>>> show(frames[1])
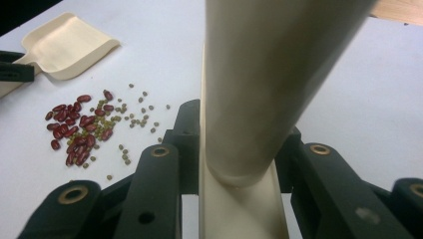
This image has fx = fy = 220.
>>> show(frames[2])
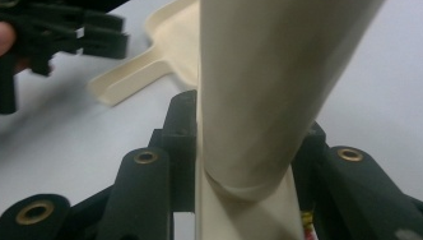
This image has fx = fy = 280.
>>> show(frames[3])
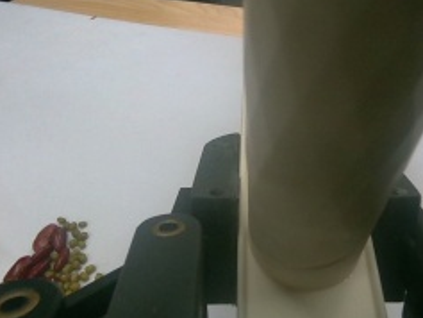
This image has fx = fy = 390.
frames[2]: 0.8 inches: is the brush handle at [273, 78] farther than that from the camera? yes
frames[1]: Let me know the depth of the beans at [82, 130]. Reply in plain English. Approximately 9.4 inches.
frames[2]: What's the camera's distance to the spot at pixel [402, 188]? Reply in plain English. Close to 6.0 inches.
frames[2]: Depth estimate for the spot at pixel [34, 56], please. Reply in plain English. Approximately 8.8 inches.
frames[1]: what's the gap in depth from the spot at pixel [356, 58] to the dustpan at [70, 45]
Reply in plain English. Around 5.4 inches deeper.
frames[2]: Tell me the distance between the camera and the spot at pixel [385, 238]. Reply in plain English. The spot at pixel [385, 238] sits about 2.0 inches away.
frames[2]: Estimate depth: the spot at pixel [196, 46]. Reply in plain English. Around 11.6 inches.
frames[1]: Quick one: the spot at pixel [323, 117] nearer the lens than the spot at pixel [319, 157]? no
